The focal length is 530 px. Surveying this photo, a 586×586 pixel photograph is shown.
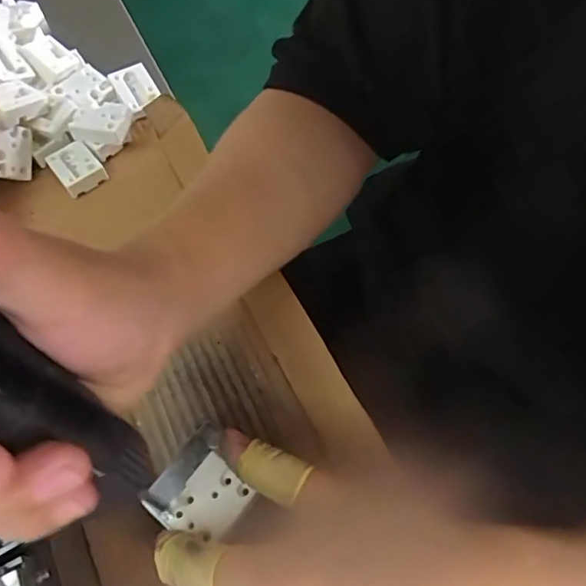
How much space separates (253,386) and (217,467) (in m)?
0.063

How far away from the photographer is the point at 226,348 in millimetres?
303

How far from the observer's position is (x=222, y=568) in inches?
7.27

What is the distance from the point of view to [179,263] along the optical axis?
21.0cm

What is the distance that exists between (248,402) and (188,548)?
101 millimetres

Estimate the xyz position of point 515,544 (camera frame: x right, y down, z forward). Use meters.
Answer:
(0.083, 0.093, 0.200)

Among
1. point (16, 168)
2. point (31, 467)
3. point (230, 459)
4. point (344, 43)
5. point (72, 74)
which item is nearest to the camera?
point (31, 467)

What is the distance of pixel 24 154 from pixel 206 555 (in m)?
0.299

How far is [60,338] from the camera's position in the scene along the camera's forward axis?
144 mm

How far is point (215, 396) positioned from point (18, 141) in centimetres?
22.5

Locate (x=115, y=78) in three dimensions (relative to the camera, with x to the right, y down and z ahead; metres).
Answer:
(-0.132, -0.160, 0.391)

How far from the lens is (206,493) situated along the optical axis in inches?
9.31

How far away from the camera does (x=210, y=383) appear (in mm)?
296

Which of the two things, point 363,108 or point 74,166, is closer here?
point 363,108

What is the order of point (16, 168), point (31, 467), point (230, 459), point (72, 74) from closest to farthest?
point (31, 467), point (230, 459), point (16, 168), point (72, 74)

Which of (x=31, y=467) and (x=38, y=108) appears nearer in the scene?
(x=31, y=467)

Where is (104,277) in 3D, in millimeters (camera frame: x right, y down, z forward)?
(-56, -5, 158)

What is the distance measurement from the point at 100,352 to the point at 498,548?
0.159 m

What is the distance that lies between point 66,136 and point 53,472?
0.299 metres

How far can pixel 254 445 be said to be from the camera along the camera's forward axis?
0.769ft

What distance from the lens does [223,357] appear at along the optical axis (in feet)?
0.990

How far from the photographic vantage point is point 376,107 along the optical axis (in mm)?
311
